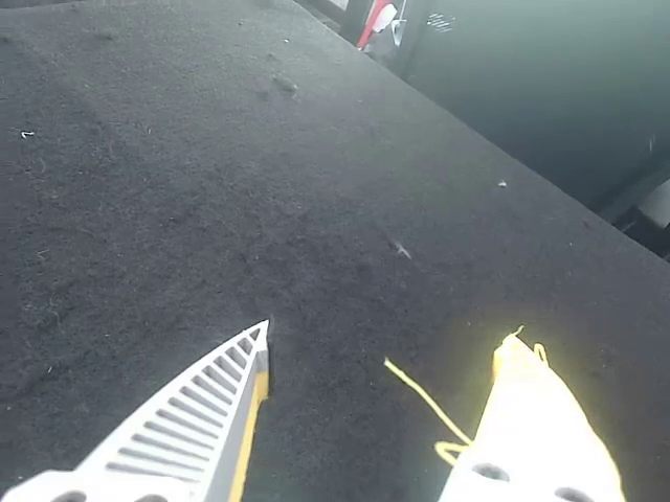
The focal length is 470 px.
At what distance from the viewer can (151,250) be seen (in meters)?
0.25

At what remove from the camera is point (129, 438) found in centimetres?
8.6

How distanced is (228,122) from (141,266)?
0.14 meters

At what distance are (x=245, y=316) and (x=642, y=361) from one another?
250 mm

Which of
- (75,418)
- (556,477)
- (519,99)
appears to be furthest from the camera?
(519,99)

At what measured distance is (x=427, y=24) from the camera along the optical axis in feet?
2.18

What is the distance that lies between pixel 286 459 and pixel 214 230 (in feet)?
0.42

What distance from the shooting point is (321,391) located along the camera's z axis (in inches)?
8.76

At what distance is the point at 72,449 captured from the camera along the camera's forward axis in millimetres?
179

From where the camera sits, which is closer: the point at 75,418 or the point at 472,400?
the point at 75,418

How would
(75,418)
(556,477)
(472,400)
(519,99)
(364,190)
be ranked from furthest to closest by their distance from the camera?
(519,99), (364,190), (472,400), (75,418), (556,477)

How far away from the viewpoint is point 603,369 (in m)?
0.28

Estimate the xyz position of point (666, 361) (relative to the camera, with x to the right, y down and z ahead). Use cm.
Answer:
(22.2, 7.5, 30.6)

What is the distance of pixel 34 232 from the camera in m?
0.23

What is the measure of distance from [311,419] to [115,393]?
0.08 m

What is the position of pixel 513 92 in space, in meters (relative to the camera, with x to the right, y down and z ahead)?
(0.260, -0.207, 0.649)

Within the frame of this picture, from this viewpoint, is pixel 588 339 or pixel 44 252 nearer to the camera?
pixel 44 252

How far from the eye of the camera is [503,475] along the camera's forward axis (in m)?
0.08

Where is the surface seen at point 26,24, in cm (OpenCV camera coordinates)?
(-21.2, -15.9, 34.1)

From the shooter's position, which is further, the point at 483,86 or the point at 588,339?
the point at 483,86

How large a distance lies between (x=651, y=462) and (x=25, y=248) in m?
0.34

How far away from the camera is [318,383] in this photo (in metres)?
0.23

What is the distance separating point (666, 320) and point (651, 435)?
0.10m
